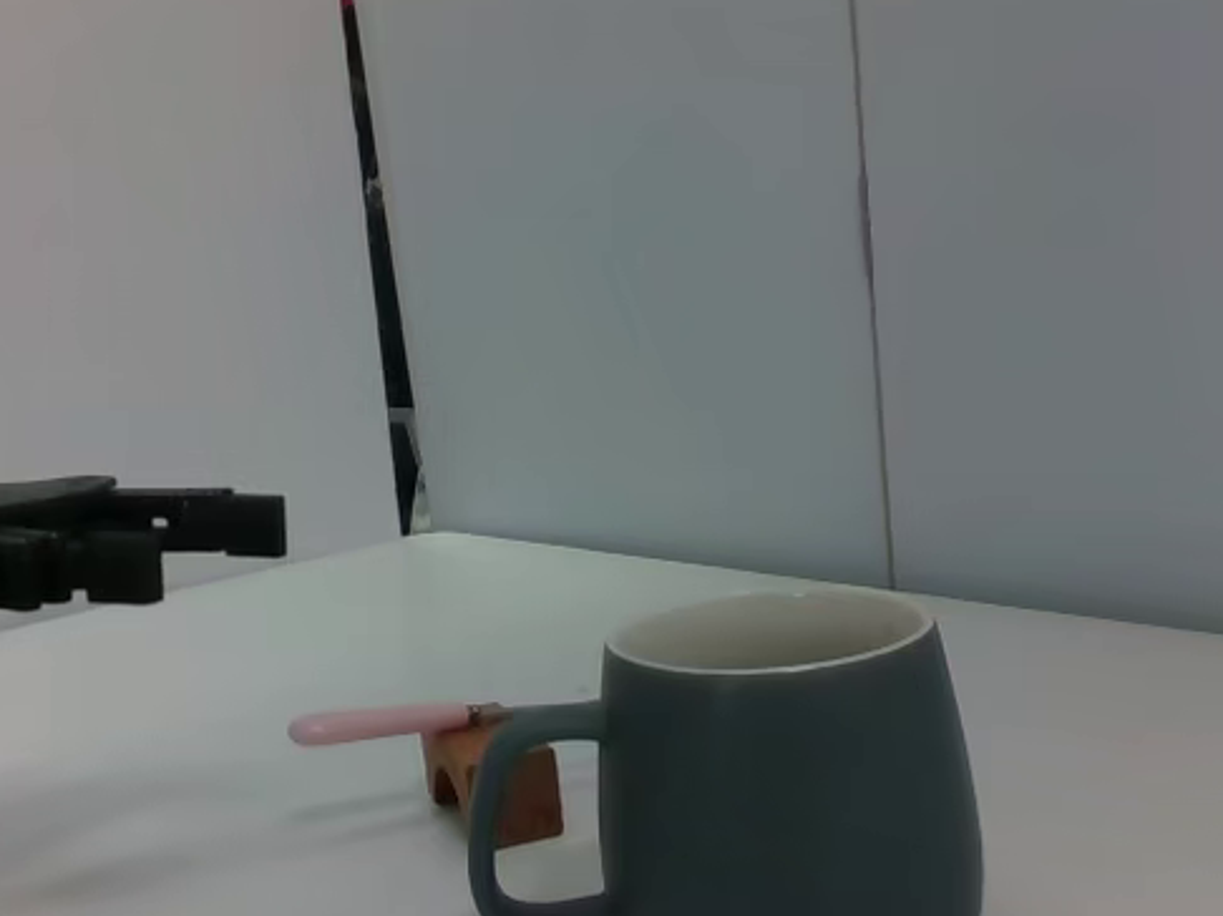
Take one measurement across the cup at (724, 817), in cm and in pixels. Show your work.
Physical span ≈ 12.1 cm
Endpoints: (469, 836), (976, 800)
Apparent span = √((976 − 469)² + (836 − 800)²) = 508 px
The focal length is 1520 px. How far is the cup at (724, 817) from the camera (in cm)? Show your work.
Distance = focal length × physical span ÷ apparent span = 1520 × 12.1 ÷ 508 = 36.2 cm
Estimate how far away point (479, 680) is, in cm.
68.3
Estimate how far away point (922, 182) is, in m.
0.69
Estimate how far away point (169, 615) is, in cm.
89.7
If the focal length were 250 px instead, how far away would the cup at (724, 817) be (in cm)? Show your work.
Distance = focal length × physical span ÷ apparent span = 250 × 12.1 ÷ 508 = 6.0 cm
